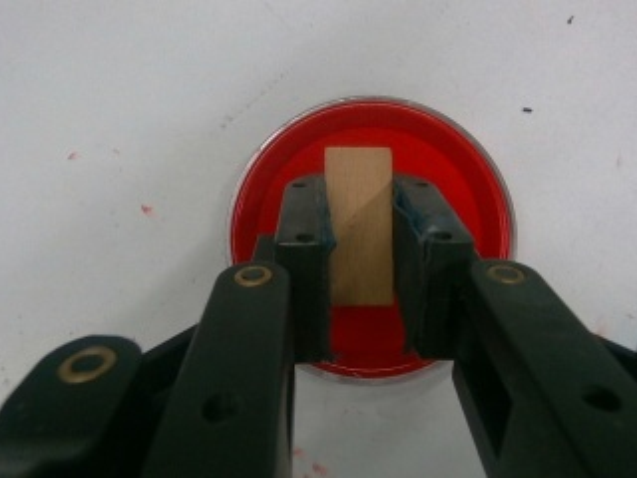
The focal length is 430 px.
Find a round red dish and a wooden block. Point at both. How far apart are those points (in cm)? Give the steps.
Round red dish: at (438, 154), depth ≈ 12.0 cm
Wooden block: at (359, 166), depth ≈ 9.3 cm
Difference across the image ≈ 2.5 cm
Depth difference = 12.0 - 9.3 = 2.7 cm
Distance = √(difference across the image² + depth difference²) = √(2.5² + 2.7²) = 3.7 cm
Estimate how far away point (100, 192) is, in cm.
14.2
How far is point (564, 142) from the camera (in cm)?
12.9
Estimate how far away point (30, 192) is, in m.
0.144
